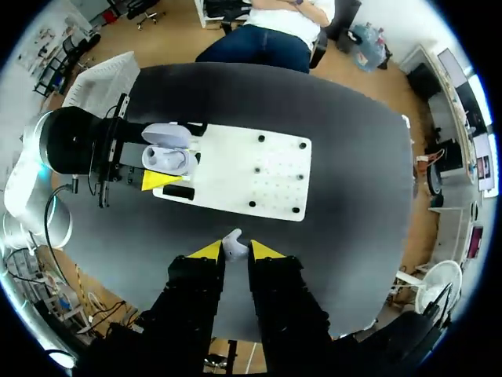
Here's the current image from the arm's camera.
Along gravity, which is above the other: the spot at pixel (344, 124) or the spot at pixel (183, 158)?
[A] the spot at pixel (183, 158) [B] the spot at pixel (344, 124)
[A]
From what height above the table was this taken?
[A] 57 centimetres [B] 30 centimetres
[B]
